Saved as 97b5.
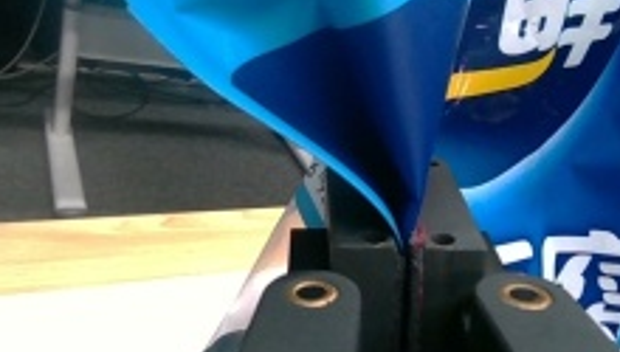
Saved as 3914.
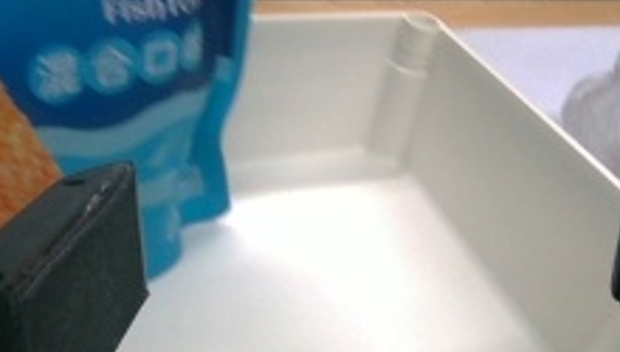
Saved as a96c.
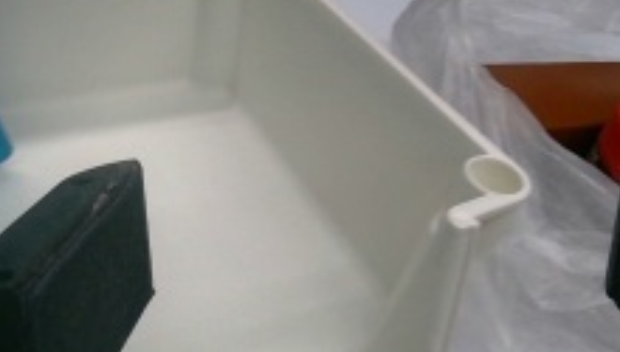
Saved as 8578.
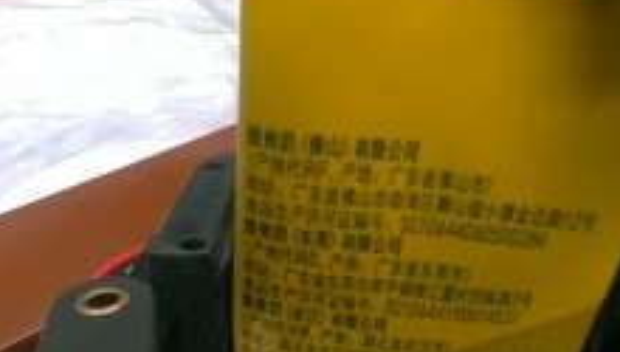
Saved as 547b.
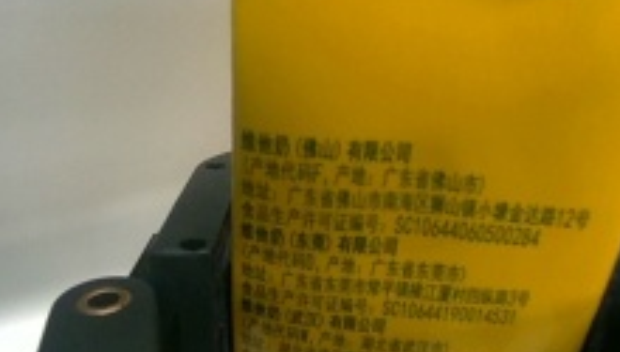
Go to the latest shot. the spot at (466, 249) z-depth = 6 cm
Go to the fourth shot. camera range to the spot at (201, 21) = 28 cm
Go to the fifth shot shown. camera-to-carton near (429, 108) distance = 6 cm
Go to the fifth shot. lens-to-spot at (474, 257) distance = 6 cm
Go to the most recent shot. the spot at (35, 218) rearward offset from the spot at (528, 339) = 9 cm
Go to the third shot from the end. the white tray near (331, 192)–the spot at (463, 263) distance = 10 cm
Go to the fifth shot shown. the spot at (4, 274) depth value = 15 cm
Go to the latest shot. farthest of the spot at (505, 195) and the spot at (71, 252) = The spot at (71, 252)
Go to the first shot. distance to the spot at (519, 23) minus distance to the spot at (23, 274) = -29 cm
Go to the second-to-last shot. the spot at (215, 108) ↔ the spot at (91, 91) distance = 6 cm
